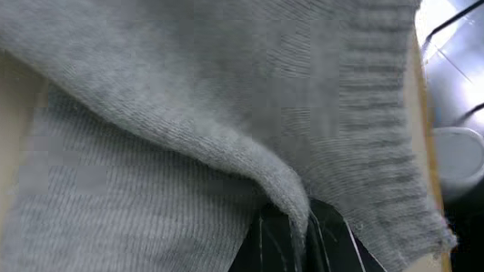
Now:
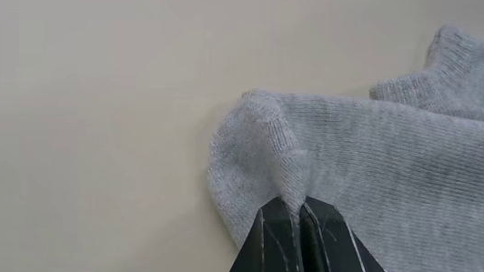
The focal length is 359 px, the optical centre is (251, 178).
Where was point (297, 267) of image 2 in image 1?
on the gripper
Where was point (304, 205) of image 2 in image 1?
moved
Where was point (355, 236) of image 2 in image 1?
on the gripper
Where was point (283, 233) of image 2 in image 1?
on the gripper
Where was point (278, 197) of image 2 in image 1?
moved
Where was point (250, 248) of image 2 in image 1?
on the gripper
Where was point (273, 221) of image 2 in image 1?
on the gripper
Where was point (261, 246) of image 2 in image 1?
on the gripper
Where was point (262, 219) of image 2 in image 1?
on the gripper
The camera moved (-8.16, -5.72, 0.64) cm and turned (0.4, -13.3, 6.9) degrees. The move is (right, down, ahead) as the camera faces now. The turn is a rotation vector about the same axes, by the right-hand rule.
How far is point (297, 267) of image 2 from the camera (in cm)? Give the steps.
In image 1: it moves with the camera, so can't triangulate
Depth: about 6.4 cm
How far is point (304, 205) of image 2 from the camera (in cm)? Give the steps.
In image 1: it moved, so can't triangulate
Depth: about 8.3 cm
